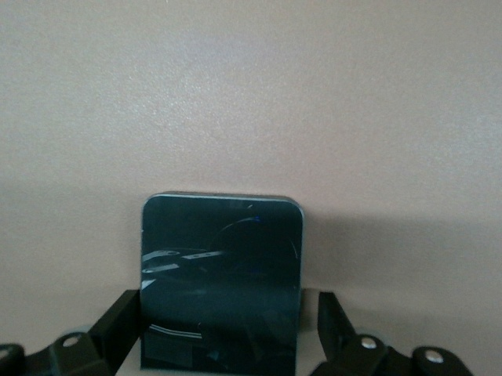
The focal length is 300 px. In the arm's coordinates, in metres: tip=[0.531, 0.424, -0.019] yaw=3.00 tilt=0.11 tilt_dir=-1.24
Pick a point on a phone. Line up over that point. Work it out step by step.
Phone: pixel (222, 254)
Going straight down, the gripper lands at: (232, 299)
Gap right in the picture ~ -0.001 m
Gap up in the picture ~ 0.031 m
Picture right, in the arm's axes = (cos(yaw), sin(yaw)) = (cos(3.00), sin(3.00)) = (-0.990, 0.141)
Picture up, in the arm's axes = (-sin(yaw), cos(yaw)) = (-0.141, -0.990)
Move = gap right * picture right + gap up * picture up = -0.001 * (-0.990, 0.141) + 0.031 * (-0.141, -0.990) = (-0.003, -0.031) m
New position = tip + move = (0.531, 0.424) + (-0.003, -0.031) = (0.528, 0.393) m
Distance to move = sqrt((-0.003)**2 + (-0.031)**2) = 0.031 m
Already lined up (within 0.02 m)? 0.031 >= 0.02, so no
